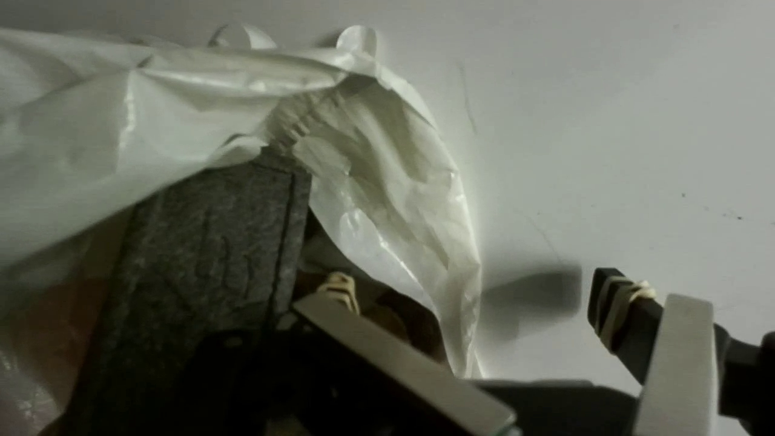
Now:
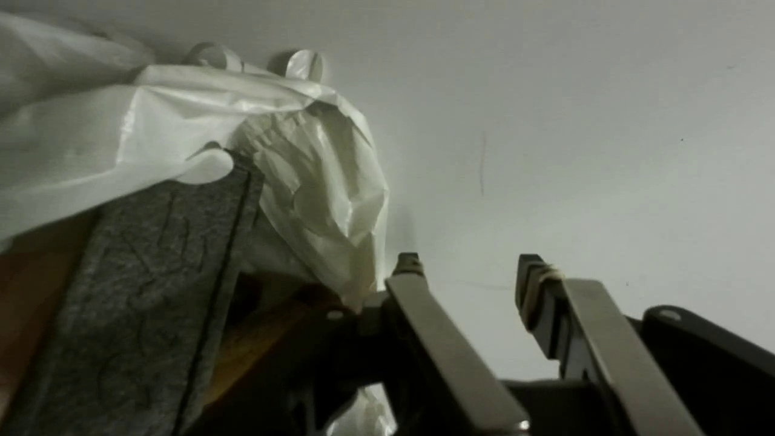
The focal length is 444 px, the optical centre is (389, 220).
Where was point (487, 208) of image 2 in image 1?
[486, 140]
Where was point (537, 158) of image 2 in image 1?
[529, 64]
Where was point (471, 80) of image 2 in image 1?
out of view
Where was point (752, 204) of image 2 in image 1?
out of view
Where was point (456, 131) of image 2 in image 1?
[429, 63]
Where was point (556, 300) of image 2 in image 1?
on the gripper
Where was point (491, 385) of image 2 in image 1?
on the gripper
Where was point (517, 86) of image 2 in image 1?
out of view
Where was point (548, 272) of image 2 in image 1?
on the gripper
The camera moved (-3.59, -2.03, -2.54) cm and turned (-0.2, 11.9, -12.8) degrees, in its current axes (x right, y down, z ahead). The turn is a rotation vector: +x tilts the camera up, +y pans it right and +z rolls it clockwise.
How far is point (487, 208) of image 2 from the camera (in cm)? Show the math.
Same point in image 1: (486, 140)
Lens distortion: small
Corrected for the turn = (486, 140) rotated by (0.2, -11.9, 12.8) degrees = (408, 153)
Disparity in x = 408 - 487 = -79 px
Pixels from centre = 408 - 389 = 19 px
Depth = (focal length * move right - pixels from centre * move ahead) / disparity = (444 * (-3.59) - 19 * (-2.54)) / (-79) = (-1593.96 - (-48.26)) / (-79) = -1545.7 / (-79) = 19.6 cm
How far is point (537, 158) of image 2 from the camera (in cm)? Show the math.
Same point in image 1: (529, 64)
Lens distortion: small
Corrected for the turn = (529, 64) rotated by (0.2, -11.9, 12.8) degrees = (463, 93)
Disparity in x = 463 - 537 = -74 px
Pixels from centre = 463 - 389 = 74 px
Depth = (focal length * move right - pixels from centre * move ahead) / disparity = (444 * (-3.59) - 74 * (-2.54)) / (-74) = (-1593.96 - (-187.96)) / (-74) = -1406 / (-74) = 19.0 cm
